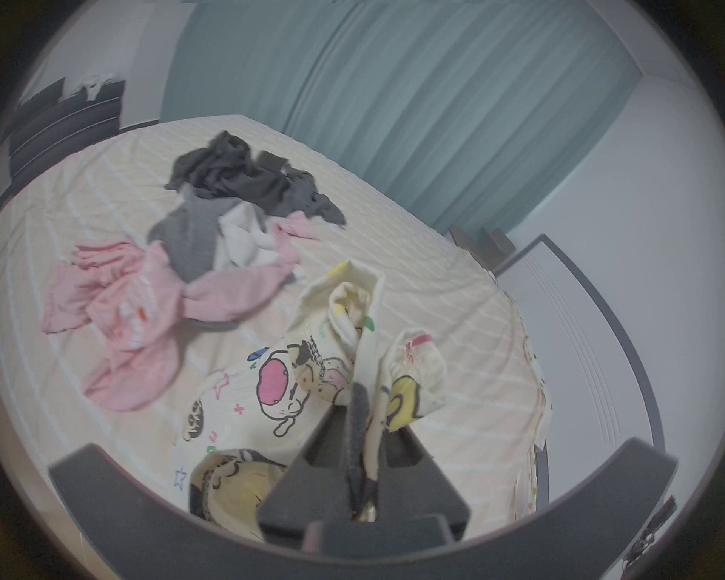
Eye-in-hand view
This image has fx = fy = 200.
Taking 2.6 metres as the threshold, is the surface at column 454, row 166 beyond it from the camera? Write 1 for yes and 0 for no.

0

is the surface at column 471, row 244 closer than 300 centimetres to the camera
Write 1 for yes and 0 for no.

1

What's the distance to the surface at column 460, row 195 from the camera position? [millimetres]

about 1196 millimetres

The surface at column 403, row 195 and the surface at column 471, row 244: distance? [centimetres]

about 63.9 centimetres

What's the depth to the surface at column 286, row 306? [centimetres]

about 31.8 centimetres

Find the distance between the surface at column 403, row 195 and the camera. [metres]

about 1.240 metres

